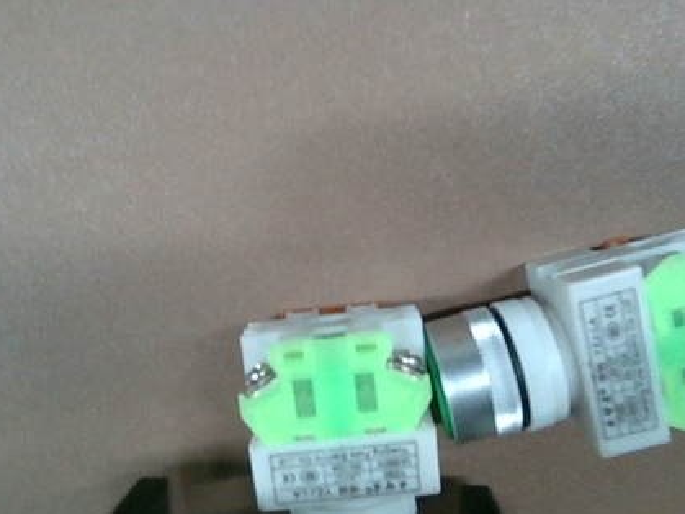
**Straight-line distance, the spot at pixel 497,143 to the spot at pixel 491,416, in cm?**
roughly 5.9 centimetres

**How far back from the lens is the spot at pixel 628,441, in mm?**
Looks like 120 millimetres.

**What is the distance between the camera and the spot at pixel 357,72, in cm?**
Looks like 13.7 centimetres.

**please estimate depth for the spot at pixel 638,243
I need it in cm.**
I'd estimate 13.4 centimetres.

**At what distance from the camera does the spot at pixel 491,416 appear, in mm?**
I'd estimate 121 millimetres.

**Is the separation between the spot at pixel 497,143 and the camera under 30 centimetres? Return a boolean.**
true

